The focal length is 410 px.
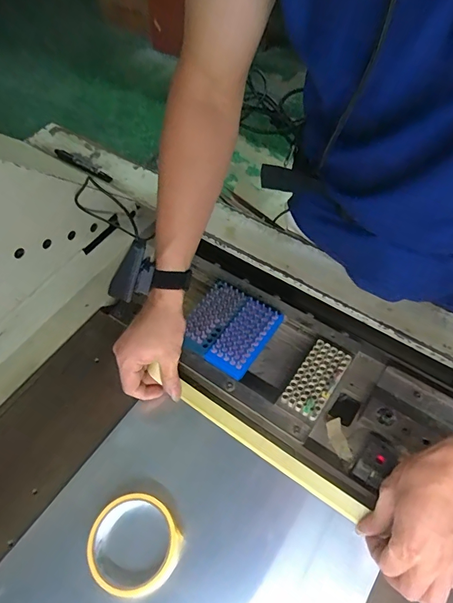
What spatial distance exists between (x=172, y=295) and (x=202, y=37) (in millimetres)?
258

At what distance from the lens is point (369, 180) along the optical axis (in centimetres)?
36.5

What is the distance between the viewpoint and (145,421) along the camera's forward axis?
1.743 feet

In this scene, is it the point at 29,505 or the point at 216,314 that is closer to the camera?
the point at 29,505

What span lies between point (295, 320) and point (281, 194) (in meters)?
1.357

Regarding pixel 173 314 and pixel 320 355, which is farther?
pixel 320 355

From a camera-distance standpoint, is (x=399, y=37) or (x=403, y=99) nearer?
(x=399, y=37)

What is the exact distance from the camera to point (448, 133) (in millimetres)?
280

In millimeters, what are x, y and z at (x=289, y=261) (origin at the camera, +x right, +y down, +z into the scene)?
(89, -56, 577)

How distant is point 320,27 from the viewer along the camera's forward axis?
28.6 centimetres

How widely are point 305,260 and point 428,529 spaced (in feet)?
1.136

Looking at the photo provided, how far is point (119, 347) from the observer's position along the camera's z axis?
48.1 centimetres

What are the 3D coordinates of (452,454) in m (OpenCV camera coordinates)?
(0.204, 0.139, 0.367)

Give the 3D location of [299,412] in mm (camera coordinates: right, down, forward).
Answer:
(91, 139, 508)

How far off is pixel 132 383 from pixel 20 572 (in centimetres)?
22.2

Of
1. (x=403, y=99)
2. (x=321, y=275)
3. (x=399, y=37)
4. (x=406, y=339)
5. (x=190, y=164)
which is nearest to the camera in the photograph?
(x=399, y=37)

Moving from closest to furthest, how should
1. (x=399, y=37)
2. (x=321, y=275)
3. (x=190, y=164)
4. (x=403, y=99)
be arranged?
(x=399, y=37) < (x=403, y=99) < (x=190, y=164) < (x=321, y=275)

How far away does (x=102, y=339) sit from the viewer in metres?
0.582

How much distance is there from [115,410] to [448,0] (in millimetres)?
499

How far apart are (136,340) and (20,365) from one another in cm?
21.3

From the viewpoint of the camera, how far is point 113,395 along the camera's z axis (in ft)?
1.734

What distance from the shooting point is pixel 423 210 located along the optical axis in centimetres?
36.4

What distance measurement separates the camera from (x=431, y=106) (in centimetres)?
27.3
